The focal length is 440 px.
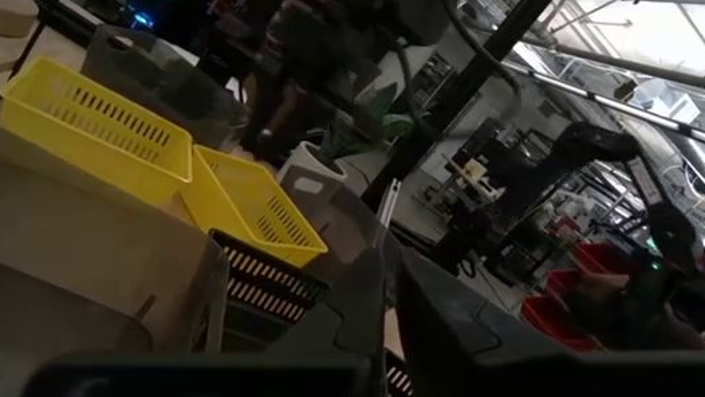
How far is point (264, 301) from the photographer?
39.2 centimetres

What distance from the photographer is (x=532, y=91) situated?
162.98 inches

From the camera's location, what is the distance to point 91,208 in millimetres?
296

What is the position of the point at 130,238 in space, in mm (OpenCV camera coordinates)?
(-158, 28, 308)

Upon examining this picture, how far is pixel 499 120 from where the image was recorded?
3814 millimetres

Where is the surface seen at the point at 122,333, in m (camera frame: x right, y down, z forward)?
(-0.155, 0.091, 0.291)

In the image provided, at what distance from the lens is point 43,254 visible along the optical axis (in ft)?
0.963

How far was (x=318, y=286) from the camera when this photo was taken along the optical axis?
1.320 ft

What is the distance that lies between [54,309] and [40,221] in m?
0.060

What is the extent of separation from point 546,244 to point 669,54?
6.288 ft

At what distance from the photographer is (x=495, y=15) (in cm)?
390.2

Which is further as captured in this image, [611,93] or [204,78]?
[611,93]

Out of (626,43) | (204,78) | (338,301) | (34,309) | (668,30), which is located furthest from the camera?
(626,43)

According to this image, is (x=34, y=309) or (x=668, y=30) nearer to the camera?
(x=34, y=309)

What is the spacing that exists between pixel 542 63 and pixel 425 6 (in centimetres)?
448.6

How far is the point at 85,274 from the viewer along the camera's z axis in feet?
0.996

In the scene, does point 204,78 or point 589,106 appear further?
point 589,106

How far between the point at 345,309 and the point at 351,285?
11 mm

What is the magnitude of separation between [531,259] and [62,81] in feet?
12.066

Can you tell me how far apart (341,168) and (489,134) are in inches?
129.87

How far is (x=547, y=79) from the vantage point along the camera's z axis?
4.261 metres

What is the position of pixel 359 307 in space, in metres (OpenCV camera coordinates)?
(0.001, 0.018, 0.072)

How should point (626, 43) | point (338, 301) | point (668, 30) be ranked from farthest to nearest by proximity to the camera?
point (626, 43)
point (668, 30)
point (338, 301)
